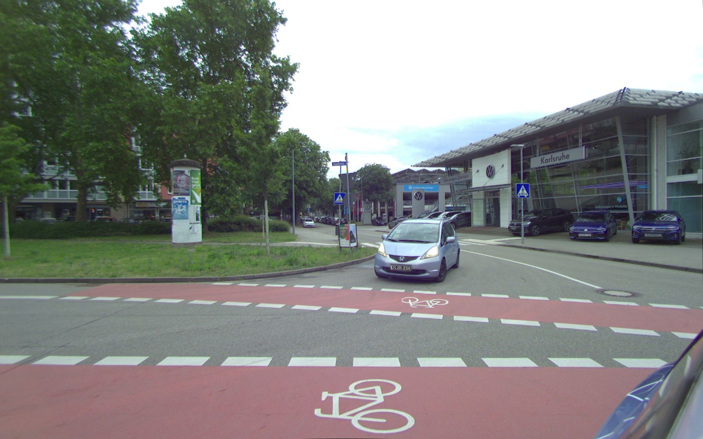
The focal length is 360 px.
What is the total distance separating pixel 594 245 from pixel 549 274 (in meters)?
9.49

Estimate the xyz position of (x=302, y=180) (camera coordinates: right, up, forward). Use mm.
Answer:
(-7173, 5432, 59264)

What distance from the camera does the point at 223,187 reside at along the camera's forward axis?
27426mm

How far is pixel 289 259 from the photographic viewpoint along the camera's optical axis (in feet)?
36.5

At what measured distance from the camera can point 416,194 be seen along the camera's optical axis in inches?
1809

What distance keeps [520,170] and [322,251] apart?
22137 millimetres

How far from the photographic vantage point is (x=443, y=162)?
40.6m

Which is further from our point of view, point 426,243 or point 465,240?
point 465,240

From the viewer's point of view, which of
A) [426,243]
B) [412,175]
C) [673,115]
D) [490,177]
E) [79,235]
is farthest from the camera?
[412,175]

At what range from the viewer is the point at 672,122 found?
813 inches

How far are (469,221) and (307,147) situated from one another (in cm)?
3815

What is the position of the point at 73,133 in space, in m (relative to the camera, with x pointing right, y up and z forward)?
(-16.27, 4.71, 21.67)

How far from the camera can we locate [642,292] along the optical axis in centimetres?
721

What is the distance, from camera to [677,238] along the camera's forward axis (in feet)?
53.9

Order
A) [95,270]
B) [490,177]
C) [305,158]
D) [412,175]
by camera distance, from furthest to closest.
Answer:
1. [412,175]
2. [305,158]
3. [490,177]
4. [95,270]

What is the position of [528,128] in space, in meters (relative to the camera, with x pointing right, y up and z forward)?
(12.68, 5.82, 25.29)

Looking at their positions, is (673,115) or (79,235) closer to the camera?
(673,115)

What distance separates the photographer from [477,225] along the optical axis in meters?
33.1

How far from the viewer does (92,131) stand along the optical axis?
24361mm

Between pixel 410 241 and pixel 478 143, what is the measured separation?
24.8 m

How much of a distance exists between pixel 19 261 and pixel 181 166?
703cm

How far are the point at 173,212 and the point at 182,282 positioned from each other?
988 cm

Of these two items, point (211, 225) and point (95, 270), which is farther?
point (211, 225)
